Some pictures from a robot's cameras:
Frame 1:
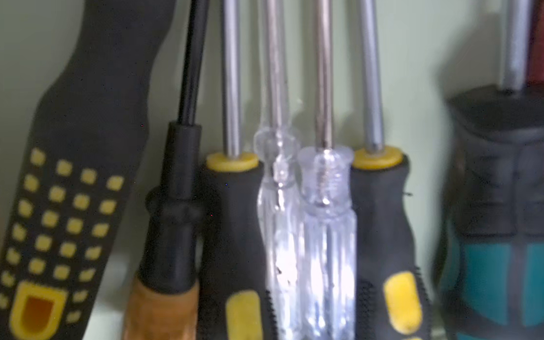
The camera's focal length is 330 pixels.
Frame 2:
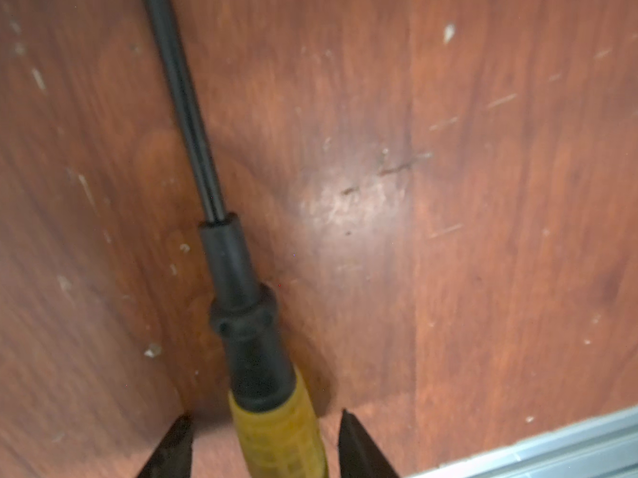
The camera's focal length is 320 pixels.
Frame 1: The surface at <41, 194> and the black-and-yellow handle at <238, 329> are 0.063 metres apart.
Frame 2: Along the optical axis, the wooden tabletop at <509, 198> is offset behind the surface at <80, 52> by 0.039 metres.
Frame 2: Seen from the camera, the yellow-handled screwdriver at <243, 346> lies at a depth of 0.069 metres.
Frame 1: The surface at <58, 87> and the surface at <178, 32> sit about 0.034 metres from each other.
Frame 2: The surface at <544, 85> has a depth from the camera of 0.079 metres.
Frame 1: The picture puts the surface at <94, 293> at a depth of 0.079 metres.
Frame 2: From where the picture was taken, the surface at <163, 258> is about 0.069 metres away.
